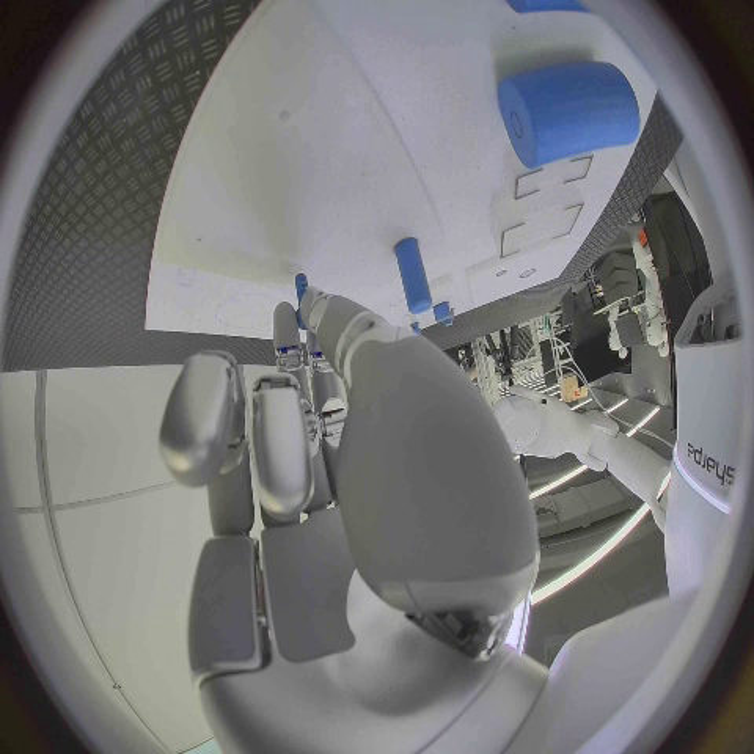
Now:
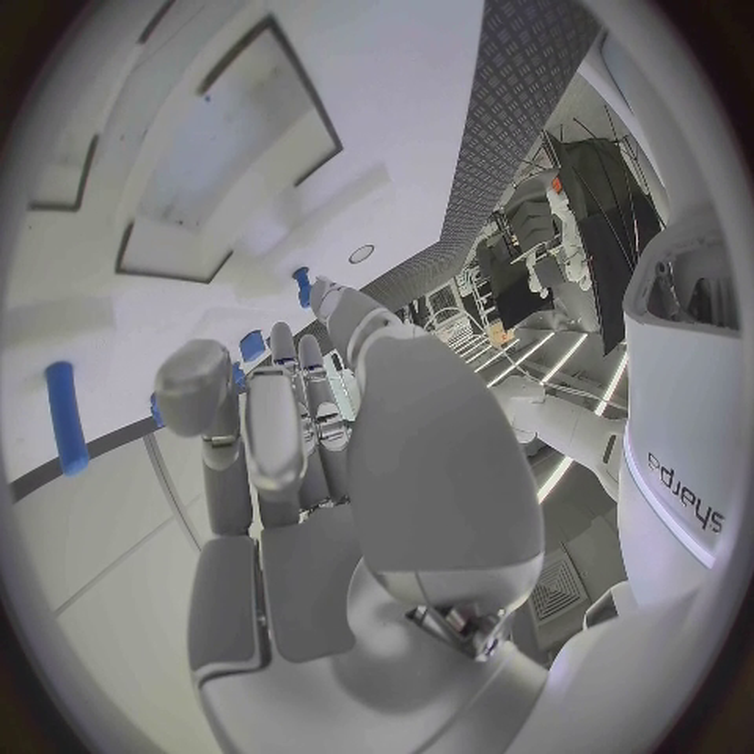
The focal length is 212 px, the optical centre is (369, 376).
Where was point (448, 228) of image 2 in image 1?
[570, 264]
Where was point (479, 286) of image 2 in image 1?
[558, 333]
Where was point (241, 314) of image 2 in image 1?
[455, 275]
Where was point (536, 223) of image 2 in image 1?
[621, 276]
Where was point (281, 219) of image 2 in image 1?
[530, 227]
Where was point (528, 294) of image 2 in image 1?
[607, 351]
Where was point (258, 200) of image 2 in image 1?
[535, 213]
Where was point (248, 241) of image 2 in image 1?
[513, 229]
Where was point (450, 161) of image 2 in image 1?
[592, 222]
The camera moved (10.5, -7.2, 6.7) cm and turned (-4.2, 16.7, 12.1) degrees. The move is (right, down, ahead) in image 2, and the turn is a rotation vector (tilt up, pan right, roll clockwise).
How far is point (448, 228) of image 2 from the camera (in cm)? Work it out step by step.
Same point in image 1: (570, 264)
Lens distortion: too large to triangulate
Depth by eye ≈ 21.2 cm
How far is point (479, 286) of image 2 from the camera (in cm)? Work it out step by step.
Same point in image 1: (558, 333)
Lens distortion: too large to triangulate
Depth by eye ≈ 279.5 cm
